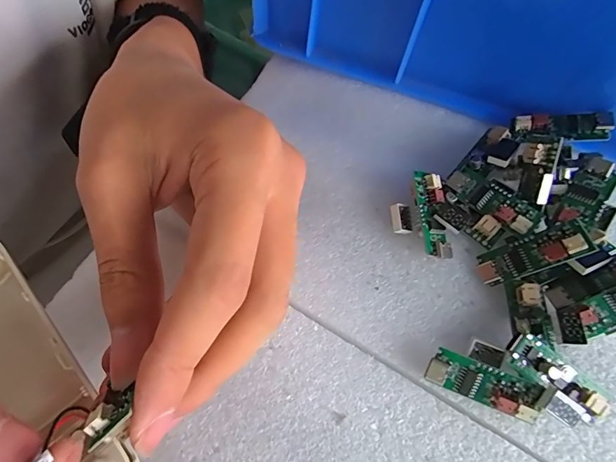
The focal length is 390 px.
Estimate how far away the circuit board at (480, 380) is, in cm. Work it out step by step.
Opposite edges: (430, 360), (545, 406)
True size: about 4.5 cm
Apparent size = sqrt((545 - 430)^2 + (406 - 360)^2) = 124 px
Distance from the camera = focal length * true size / apparent size = 390 * 4.5 / 124 = 14.2 cm
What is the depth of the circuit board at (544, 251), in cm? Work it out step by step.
Opposite edges: (477, 276), (590, 235)
True size: about 4.8 cm
Apparent size = sqrt((590 - 477)^2 + (276 - 235)^2) = 120 px
Distance from the camera = focal length * true size / apparent size = 390 * 4.8 / 120 = 15.6 cm
